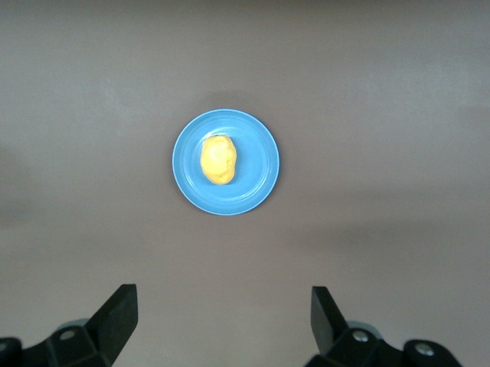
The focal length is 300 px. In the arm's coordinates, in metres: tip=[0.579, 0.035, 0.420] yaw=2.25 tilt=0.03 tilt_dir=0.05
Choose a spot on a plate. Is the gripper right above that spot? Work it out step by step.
Plate: pixel (253, 183)
Going straight down, the gripper lands at: (243, 185)
Gap right in the image ≈ 0.020 m
Gap up in the image ≈ 0.002 m
Image right, in the arm's axes = (cos(yaw), sin(yaw)) = (cos(2.25), sin(2.25)) = (-0.628, 0.778)
Image up, in the arm's axes = (-sin(yaw), cos(yaw)) = (-0.778, -0.628)
Move = gap right × image right + gap up × image up = 0.020 × (-0.628, 0.778) + 0.002 × (-0.778, -0.628) = (-0.014, 0.014) m
Goal = tip + move = (0.579, 0.035) + (-0.014, 0.014) = (0.565, 0.049) m
Distance to move = √((-0.014)² + 0.014²) = 0.01980 m
Lined up (within 0.02 m)? 0.01980 < 0.02, so yes
